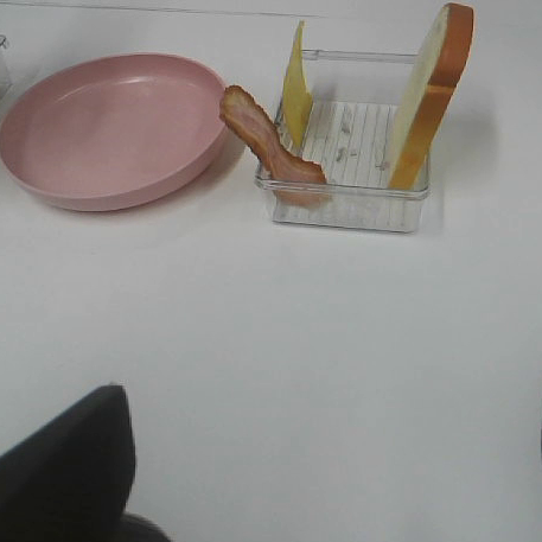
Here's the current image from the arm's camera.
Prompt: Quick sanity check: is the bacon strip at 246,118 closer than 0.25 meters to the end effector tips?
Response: no

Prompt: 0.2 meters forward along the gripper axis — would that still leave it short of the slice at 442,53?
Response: yes

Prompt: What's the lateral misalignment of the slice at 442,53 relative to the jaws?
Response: 0.084 meters right

